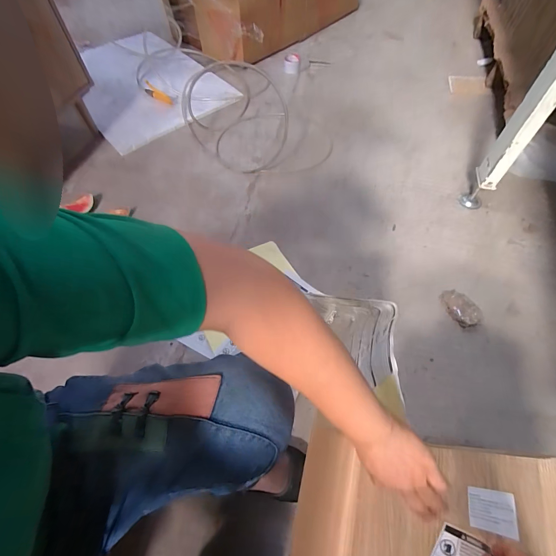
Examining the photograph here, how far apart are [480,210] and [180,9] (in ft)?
5.73

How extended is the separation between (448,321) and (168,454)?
2.481ft

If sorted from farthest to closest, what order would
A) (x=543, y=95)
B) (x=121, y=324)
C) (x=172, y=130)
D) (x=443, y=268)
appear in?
(x=172, y=130) > (x=443, y=268) > (x=543, y=95) > (x=121, y=324)

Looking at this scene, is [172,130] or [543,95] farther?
[172,130]

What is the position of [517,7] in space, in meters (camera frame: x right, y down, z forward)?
(1.101, -1.247, 1.383)

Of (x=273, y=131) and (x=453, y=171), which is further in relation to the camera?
(x=273, y=131)

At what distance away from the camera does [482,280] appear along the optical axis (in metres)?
0.86

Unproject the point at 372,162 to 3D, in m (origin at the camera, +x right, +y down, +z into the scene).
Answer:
(0.355, -0.436, 1.134)

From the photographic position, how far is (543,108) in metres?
0.71

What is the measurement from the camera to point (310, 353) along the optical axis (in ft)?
0.80

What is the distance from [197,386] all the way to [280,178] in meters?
0.96

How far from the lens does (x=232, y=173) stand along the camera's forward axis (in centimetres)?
112.9

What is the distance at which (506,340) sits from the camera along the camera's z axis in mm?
767

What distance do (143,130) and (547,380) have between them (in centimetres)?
162.9

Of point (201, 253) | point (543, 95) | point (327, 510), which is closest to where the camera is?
point (201, 253)

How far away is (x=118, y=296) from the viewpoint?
0.17 metres

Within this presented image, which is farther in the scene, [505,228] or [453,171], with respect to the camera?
[453,171]

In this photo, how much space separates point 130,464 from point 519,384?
0.82m

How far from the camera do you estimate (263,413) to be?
28.7 centimetres

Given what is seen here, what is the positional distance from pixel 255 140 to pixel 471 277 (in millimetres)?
974

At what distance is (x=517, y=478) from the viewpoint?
0.33 m

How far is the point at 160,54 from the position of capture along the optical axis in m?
1.68

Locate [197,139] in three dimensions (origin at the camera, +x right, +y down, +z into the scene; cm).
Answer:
(-34.6, -59.8, 129.5)
